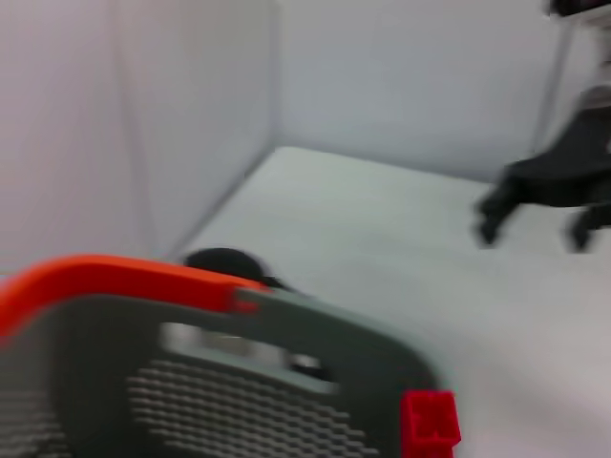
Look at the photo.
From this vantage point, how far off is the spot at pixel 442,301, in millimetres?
About 628 millimetres.

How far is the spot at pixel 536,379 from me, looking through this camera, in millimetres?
About 540 millimetres.

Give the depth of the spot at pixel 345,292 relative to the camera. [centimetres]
About 63.6 centimetres.

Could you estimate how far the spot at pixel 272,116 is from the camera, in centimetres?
About 88.5 centimetres.

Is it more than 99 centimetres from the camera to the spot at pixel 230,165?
No.

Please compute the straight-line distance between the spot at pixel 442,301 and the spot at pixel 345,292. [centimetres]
About 10.5 centimetres.

